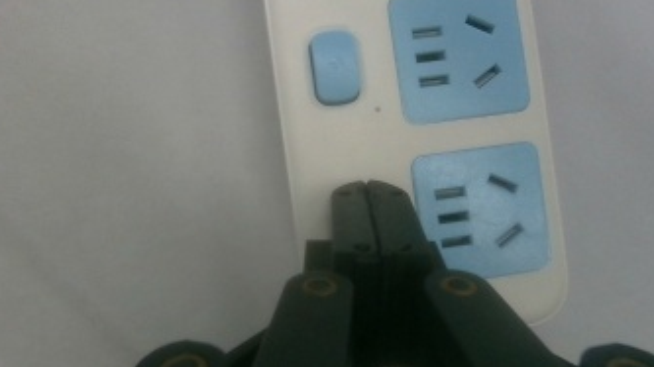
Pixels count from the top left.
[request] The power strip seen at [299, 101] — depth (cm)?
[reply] 10.8
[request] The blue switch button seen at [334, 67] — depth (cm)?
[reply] 10.7
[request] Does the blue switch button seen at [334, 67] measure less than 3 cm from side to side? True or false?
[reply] true
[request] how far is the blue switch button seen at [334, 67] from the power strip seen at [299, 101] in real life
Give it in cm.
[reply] 1.2
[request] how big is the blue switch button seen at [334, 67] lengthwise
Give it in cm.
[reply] 1.9
